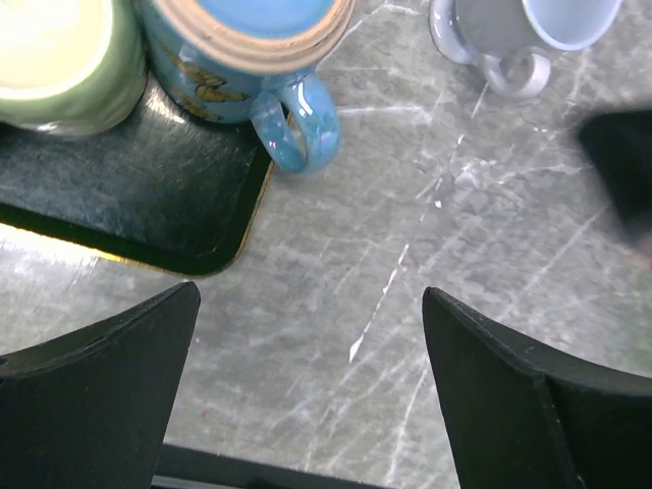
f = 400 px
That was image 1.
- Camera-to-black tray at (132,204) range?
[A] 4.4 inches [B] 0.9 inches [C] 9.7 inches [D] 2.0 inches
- C
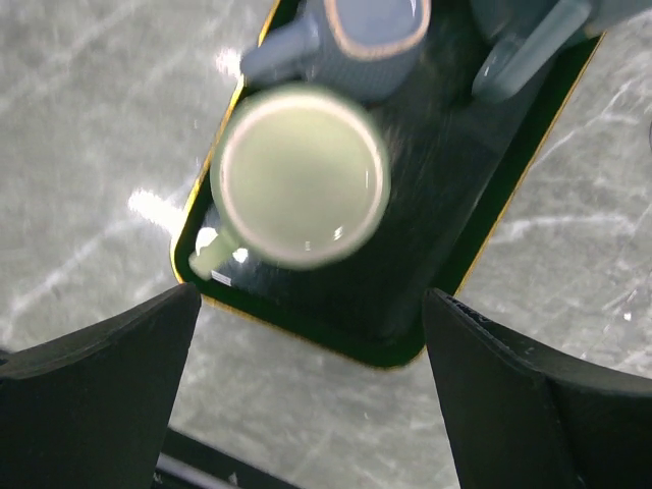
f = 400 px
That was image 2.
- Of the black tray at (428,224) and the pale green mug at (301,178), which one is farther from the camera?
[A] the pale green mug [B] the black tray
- B
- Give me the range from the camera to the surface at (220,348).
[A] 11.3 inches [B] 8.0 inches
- A
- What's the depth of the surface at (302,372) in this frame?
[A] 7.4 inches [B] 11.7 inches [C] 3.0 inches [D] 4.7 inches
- B
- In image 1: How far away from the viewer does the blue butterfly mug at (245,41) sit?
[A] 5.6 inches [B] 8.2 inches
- A
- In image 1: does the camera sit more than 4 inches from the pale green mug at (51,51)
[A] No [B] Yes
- B
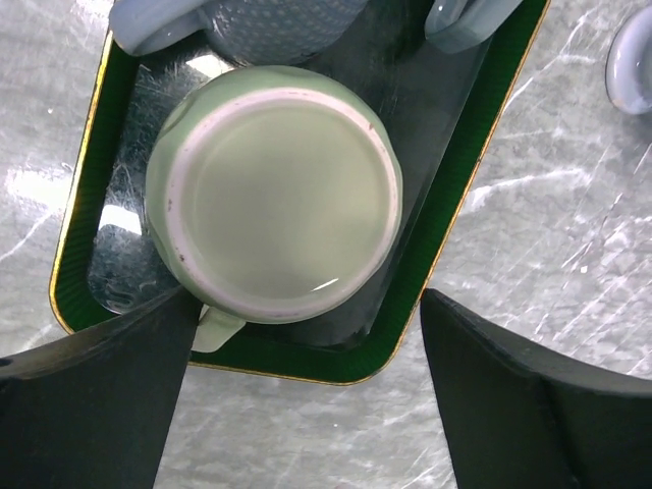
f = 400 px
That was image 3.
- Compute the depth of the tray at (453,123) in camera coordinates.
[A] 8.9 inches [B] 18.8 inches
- A
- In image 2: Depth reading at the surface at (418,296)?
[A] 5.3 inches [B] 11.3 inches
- B
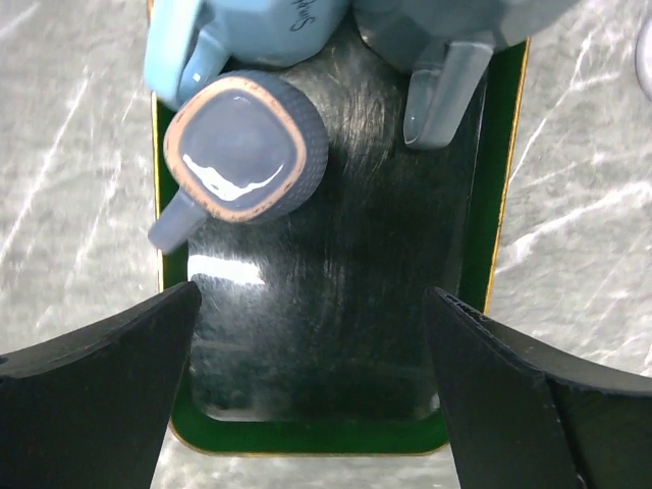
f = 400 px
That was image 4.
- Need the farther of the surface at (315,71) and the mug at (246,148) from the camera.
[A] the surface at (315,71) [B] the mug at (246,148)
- A
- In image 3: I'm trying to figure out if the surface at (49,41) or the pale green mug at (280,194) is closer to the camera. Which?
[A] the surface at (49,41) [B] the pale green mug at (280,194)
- B
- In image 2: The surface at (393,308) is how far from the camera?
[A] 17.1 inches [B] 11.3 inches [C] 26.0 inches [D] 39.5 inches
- B
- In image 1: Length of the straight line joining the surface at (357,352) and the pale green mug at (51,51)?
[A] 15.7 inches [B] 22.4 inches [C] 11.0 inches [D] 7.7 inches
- C
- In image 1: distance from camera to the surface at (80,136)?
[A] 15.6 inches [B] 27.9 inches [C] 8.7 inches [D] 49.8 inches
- C
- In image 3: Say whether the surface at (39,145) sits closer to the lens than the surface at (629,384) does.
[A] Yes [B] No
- B
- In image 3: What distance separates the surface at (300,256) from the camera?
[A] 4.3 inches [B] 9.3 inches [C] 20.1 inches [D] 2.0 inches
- A
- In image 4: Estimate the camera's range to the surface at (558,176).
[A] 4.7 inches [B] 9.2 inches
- B
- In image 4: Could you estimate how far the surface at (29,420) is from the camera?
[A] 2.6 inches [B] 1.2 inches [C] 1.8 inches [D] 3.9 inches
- A
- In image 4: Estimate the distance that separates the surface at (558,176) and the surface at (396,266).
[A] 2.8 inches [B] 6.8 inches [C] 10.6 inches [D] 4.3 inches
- D
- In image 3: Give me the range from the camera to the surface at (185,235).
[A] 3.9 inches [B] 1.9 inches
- A
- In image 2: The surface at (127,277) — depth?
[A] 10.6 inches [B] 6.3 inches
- A
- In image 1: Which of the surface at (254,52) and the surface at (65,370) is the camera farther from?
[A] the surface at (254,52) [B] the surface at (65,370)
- A
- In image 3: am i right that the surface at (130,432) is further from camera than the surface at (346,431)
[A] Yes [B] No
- B
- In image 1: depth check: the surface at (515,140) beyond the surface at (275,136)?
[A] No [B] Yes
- B
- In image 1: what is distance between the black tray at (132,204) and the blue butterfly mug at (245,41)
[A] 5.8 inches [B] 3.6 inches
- A
